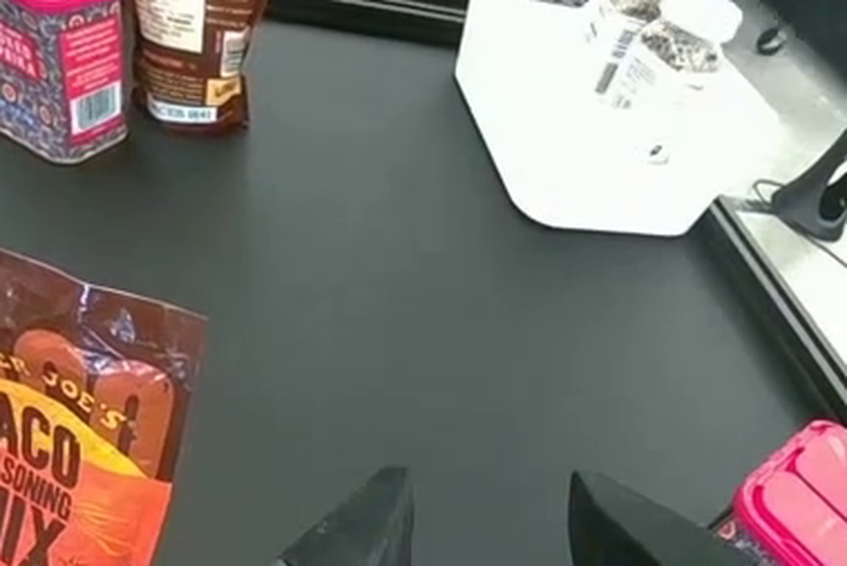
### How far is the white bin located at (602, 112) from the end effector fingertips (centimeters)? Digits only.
30.7

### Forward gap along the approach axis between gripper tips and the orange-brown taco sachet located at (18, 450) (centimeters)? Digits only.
6.1

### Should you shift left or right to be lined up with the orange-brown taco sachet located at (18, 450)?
left

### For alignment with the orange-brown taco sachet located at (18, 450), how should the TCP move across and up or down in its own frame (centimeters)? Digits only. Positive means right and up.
(-10.9, -2.4)

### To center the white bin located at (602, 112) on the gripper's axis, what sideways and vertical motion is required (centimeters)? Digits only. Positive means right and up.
(7.9, 4.9)

